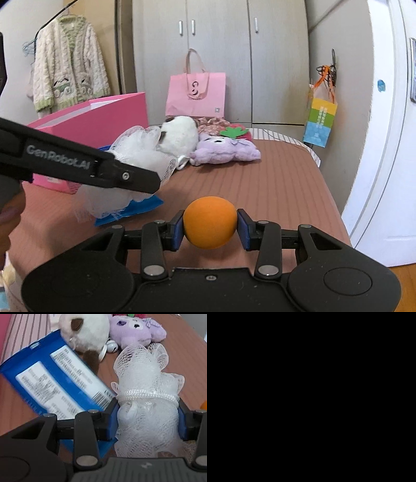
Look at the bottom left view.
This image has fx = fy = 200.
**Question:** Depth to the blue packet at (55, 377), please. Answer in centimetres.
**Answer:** 19.4 centimetres.

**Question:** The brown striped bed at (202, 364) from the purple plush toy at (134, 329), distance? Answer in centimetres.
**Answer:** 13.1 centimetres.

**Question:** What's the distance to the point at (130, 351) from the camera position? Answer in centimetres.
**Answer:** 14.4 centimetres.

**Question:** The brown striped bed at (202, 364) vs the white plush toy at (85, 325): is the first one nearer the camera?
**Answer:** No.

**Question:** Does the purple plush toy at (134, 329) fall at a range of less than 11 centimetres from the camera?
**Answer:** No.

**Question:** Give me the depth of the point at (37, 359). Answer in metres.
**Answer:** 0.196 metres.

